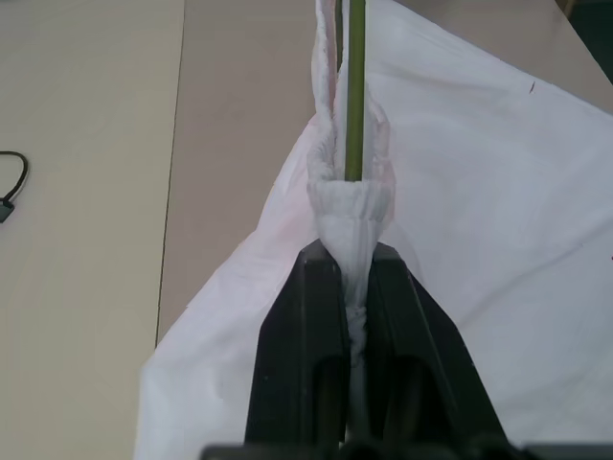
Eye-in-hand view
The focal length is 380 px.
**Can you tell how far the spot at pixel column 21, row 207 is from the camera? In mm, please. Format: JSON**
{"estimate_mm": 396}

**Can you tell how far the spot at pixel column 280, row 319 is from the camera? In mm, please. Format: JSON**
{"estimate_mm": 64}

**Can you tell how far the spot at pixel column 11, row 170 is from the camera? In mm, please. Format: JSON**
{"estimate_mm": 432}

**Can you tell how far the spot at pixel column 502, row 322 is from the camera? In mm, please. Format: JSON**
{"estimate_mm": 219}

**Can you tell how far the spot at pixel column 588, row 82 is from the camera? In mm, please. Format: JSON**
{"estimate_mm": 272}

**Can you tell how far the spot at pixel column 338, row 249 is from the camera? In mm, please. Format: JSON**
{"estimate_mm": 73}

